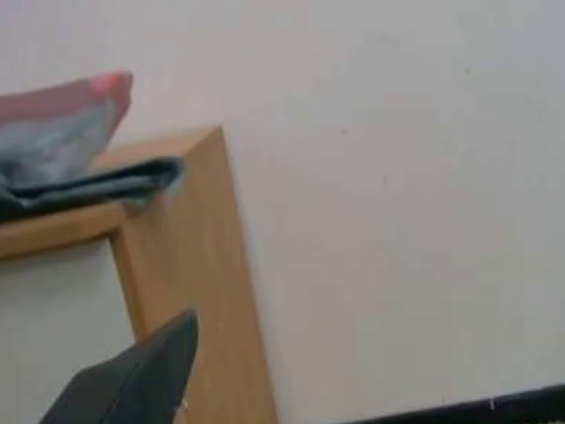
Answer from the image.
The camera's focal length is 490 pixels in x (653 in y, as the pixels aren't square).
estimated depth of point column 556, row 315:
70.9 centimeters
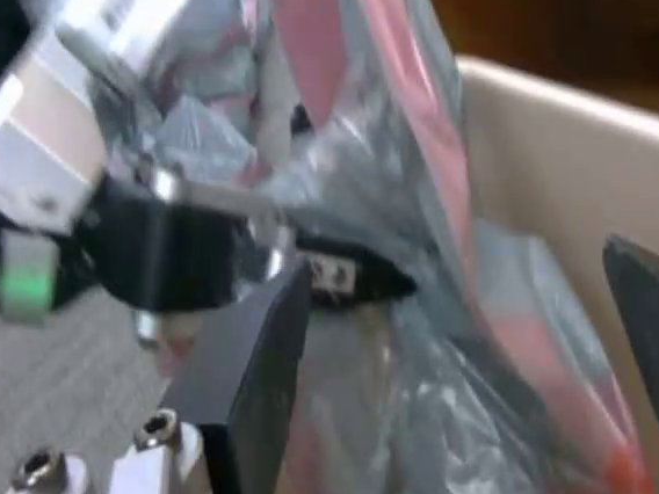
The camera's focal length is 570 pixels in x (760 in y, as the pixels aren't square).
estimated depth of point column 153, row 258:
17.5 centimeters
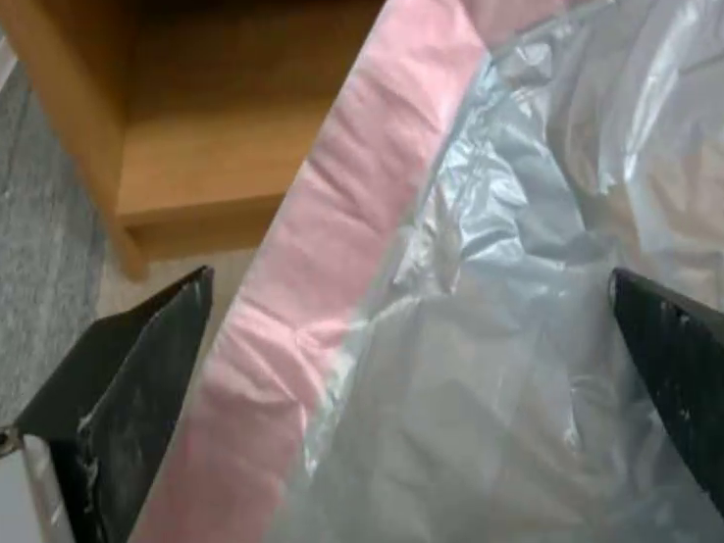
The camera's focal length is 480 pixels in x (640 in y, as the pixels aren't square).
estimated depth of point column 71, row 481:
7.6 centimeters
